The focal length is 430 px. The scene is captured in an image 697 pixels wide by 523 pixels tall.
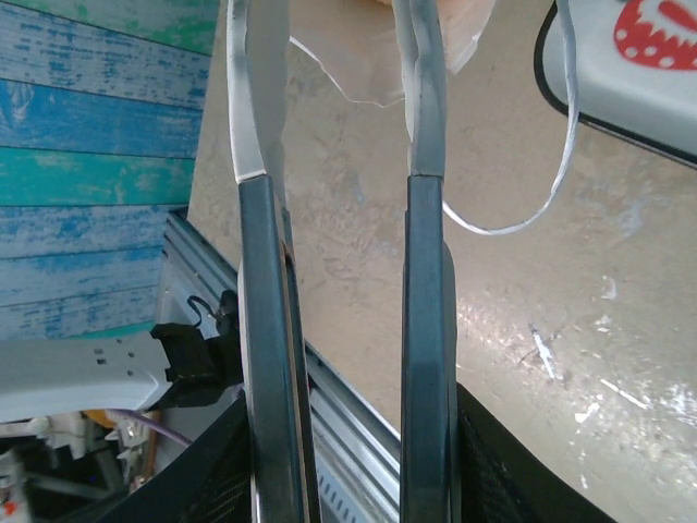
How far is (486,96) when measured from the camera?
304 millimetres

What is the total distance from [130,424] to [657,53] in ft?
3.120

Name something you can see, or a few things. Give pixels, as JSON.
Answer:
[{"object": "thin cord handle", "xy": [572, 114]}]

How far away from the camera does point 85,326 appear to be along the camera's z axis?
0.718 m

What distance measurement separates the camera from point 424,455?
7.3 centimetres

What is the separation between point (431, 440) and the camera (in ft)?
0.239

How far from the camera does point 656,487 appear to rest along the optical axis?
9.95 inches

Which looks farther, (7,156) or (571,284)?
(7,156)

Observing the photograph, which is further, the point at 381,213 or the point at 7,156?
the point at 7,156

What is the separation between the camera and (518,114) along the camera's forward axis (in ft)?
0.949

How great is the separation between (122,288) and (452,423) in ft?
2.537

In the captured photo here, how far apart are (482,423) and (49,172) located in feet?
2.198

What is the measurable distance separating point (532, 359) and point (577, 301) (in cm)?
5.3

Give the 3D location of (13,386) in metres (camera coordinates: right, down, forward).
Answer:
(-0.247, 0.094, 0.311)

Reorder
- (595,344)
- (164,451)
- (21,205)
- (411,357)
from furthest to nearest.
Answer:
(164,451) > (21,205) > (595,344) > (411,357)

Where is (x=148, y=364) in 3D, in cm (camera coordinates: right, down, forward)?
(-18.7, 9.8, 39.7)

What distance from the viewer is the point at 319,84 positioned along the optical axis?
16.77 inches

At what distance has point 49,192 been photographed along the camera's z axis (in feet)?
1.905
